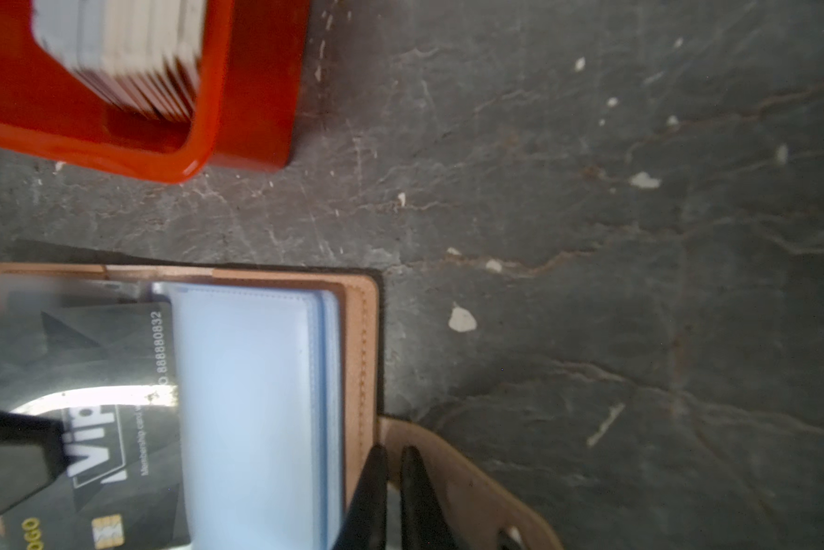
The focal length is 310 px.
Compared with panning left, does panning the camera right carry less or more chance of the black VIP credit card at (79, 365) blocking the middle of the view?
Less
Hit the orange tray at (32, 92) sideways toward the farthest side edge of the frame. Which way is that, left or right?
Right
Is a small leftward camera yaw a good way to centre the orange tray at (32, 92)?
Yes
